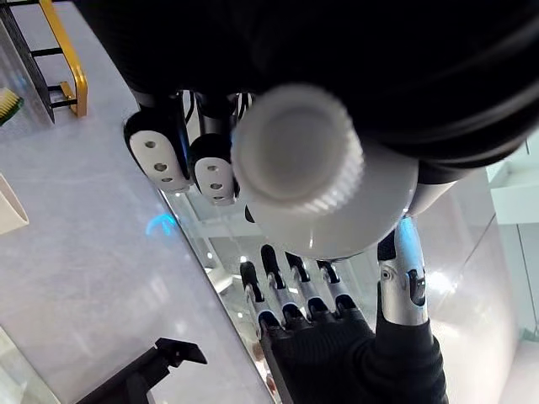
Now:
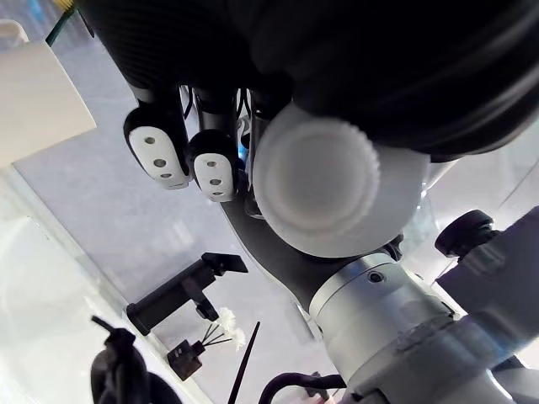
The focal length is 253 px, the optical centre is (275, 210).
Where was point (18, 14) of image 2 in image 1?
out of view
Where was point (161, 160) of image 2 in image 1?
on the gripper
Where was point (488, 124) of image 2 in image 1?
on the gripper
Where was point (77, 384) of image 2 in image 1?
out of view
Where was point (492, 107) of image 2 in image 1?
on the gripper
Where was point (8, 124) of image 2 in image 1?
out of view
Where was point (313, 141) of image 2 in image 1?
moved
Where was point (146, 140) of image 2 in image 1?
on the gripper
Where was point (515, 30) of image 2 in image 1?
on the gripper
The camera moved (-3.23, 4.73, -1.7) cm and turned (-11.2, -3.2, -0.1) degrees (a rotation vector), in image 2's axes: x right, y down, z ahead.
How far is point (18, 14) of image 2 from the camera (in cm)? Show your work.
In image 1: out of view, so can't triangulate
Depth by eye ≈ 33.8 cm
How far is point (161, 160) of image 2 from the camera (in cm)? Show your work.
In image 1: it moves with the camera, so can't triangulate
Depth by eye ≈ 10.0 cm
